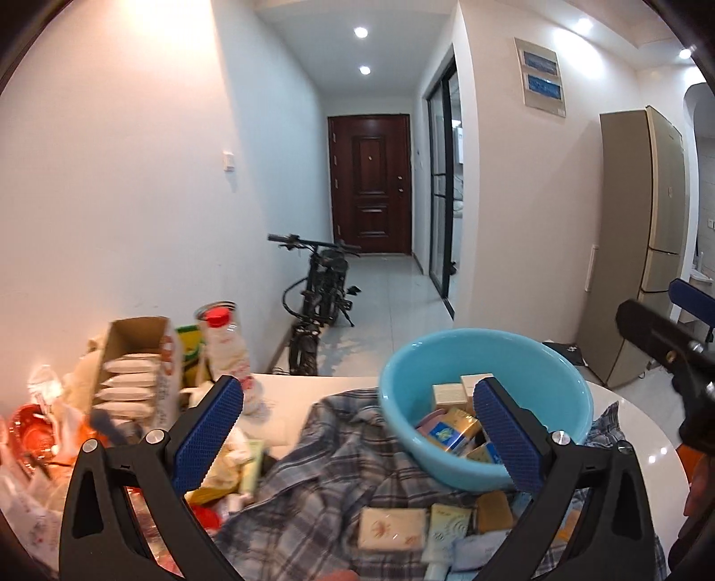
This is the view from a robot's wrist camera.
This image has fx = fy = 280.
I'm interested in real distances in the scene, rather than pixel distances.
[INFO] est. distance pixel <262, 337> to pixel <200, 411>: 63.0 inches
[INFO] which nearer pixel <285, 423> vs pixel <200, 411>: pixel <200, 411>
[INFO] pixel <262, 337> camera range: 62.3 inches
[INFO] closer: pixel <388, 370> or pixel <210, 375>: pixel <388, 370>
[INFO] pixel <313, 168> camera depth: 108.3 inches
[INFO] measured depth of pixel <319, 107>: 113.4 inches
